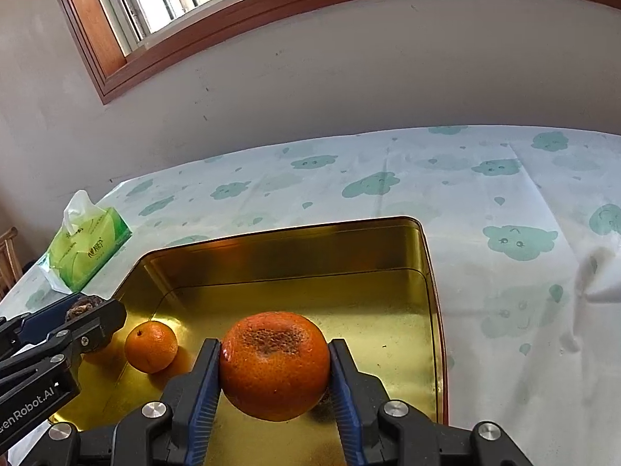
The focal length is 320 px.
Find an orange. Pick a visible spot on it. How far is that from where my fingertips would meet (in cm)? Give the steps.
Where the fingertips would meet: pixel (277, 354), depth ≈ 12.9 cm
Orange: pixel (275, 355), depth ≈ 10.3 cm
Ahead = object depth - fingertip depth = 10.3 - 12.9 = -2.6 cm
Right of the fingertips ≈ -0.1 cm
Down from the fingertips ≈ -0.7 cm
Straight-line distance = sqrt(ahead^2 + right^2 + down^2) = sqrt((-2.6)^2 + (-0.1)^2 + (-0.7)^2) = 2.7 cm
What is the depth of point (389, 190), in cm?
32.3
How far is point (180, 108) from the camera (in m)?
0.701
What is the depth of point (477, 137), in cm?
35.1
